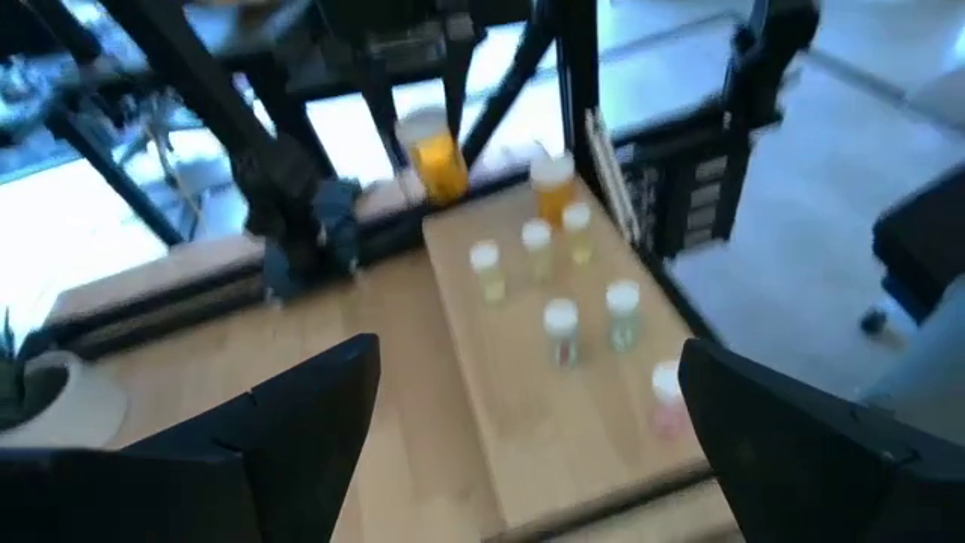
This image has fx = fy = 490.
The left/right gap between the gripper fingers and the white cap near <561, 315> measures 0.047 metres to the right.
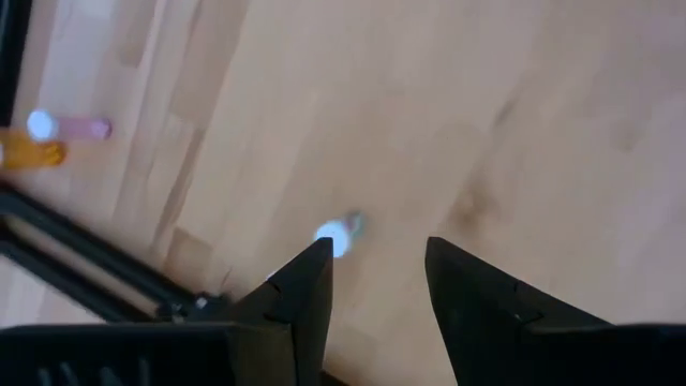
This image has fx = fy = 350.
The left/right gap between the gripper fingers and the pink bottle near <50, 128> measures 0.276 metres to the left.
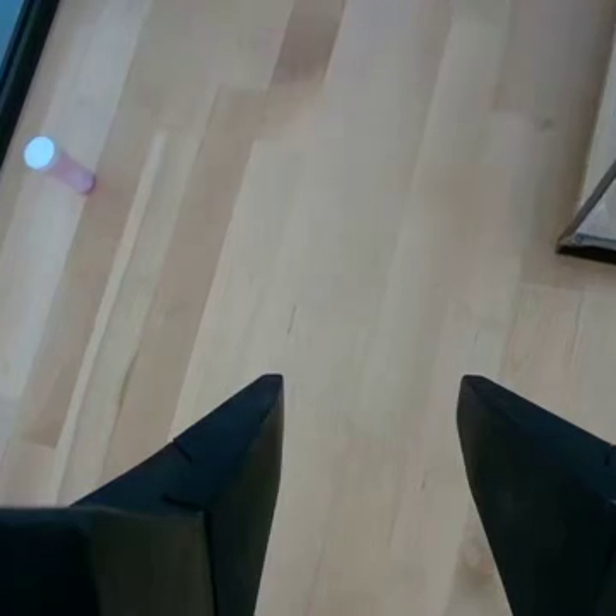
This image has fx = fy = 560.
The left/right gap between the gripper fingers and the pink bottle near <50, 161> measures 0.227 metres to the left.
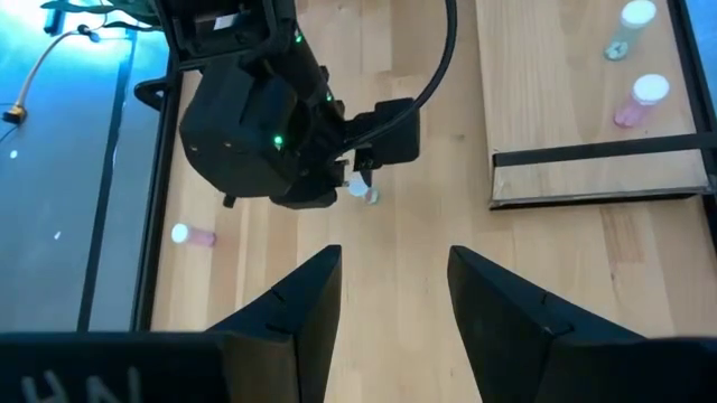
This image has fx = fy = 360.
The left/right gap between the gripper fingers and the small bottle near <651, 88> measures 0.248 metres to the right.
